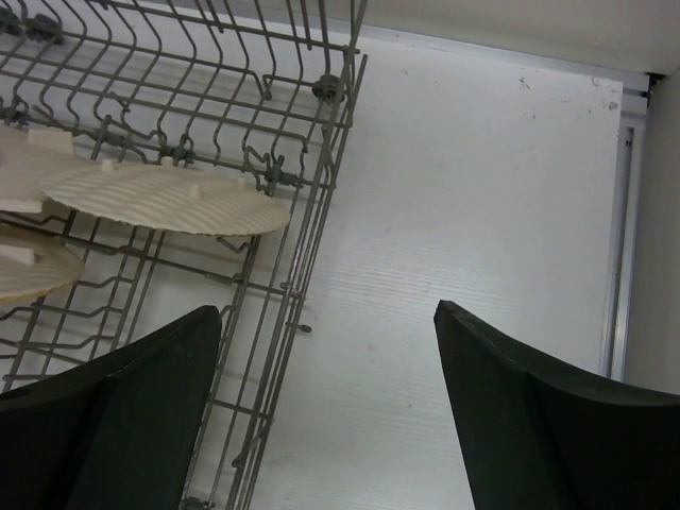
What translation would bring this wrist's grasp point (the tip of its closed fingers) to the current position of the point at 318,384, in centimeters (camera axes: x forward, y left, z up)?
(25.8, 1.8, -10.3)

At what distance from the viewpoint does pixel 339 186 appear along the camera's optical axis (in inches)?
17.41

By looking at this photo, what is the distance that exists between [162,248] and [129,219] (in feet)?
0.642

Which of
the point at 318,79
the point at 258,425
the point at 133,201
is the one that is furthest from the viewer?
the point at 318,79

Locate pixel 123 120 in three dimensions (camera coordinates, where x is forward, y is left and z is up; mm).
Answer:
(422, 221, 139)

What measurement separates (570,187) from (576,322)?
5.57 inches

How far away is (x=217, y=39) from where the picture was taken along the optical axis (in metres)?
0.443

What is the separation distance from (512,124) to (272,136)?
10.20 inches

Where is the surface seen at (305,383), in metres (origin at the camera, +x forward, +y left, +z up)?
(0.407, 0.035, -0.121)

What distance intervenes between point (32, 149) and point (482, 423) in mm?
395

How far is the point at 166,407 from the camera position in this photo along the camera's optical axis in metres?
0.104

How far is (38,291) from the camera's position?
28.8cm

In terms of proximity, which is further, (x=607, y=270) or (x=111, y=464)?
(x=607, y=270)

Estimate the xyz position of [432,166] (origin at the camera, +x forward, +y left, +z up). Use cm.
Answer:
(44.6, -9.7, 9.8)

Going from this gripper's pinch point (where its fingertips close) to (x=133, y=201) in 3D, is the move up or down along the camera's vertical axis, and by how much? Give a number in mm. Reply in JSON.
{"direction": "up", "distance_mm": 54}

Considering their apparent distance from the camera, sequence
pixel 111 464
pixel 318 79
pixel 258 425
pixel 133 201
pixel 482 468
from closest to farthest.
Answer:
1. pixel 111 464
2. pixel 482 468
3. pixel 133 201
4. pixel 258 425
5. pixel 318 79

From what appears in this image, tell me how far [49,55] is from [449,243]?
0.478 m

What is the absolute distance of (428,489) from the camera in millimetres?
390

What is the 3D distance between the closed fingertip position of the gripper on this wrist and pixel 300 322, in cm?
27.5

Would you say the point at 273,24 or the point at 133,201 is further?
the point at 273,24

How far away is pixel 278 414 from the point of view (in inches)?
15.82

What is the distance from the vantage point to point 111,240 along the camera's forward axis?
1.365 feet

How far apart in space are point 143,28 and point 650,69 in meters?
0.562

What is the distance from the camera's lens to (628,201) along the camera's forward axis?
1.480 feet

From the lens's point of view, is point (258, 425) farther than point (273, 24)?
No

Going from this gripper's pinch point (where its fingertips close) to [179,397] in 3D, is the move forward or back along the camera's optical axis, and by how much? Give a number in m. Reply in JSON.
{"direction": "back", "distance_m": 0.037}

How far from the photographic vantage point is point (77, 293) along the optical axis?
0.415m
